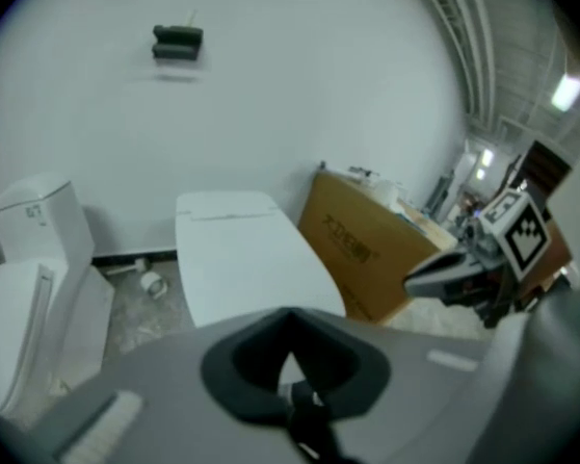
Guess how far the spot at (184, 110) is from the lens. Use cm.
44.6 cm
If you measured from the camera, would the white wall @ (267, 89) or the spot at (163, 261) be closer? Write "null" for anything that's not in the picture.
The white wall @ (267, 89)
